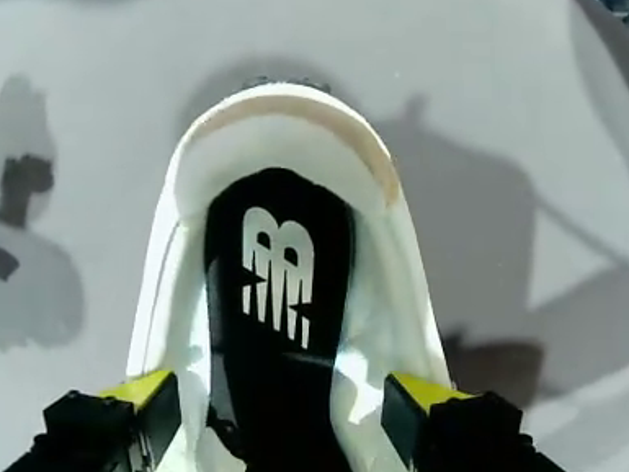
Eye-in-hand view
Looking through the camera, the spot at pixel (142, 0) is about 0.16 m away.
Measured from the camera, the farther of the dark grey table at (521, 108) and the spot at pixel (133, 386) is the dark grey table at (521, 108).
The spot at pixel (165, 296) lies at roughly 0.10 m from the camera.
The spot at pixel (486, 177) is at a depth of 0.19 m.
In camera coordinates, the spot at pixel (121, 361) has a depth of 0.18 m.
